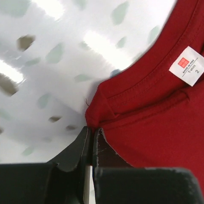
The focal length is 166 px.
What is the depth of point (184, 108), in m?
0.153
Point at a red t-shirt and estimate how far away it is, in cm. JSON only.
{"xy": [167, 127], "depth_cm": 15.9}
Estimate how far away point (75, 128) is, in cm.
14.7
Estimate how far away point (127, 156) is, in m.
0.164
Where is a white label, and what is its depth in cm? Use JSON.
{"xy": [189, 65], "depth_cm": 14.2}
